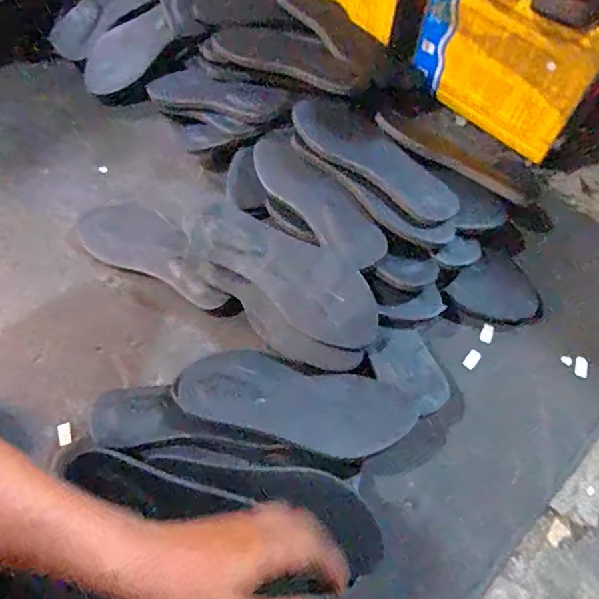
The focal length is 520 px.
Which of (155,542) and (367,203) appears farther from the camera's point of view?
(367,203)

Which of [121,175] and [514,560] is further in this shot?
[121,175]

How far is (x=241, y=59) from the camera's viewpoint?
752 millimetres

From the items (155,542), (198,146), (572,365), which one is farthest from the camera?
(198,146)

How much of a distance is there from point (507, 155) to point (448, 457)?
480 millimetres

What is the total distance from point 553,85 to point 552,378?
0.380 m

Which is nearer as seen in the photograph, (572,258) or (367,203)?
(367,203)

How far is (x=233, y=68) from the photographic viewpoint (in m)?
0.755

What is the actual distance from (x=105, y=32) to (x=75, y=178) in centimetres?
25.1

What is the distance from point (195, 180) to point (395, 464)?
444 millimetres

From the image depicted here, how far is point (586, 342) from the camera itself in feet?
2.154

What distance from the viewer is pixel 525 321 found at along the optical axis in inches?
25.91

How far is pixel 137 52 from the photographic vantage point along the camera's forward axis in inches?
31.54

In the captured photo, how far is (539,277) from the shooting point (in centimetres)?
67.4

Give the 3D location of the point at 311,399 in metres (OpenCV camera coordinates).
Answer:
(0.013, 0.108, 0.553)

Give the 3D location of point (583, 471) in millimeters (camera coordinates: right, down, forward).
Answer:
(327, 199, 594)

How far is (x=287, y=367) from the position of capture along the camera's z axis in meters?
0.567

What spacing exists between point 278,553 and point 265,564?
0.011m

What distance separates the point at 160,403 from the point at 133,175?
0.350 meters

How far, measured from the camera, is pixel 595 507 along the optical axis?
57.8 cm

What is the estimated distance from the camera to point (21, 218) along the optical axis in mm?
726

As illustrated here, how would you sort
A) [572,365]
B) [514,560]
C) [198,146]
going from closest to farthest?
[514,560], [572,365], [198,146]

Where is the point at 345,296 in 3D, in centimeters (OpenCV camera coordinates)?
(5.2, -0.3, 59.1)
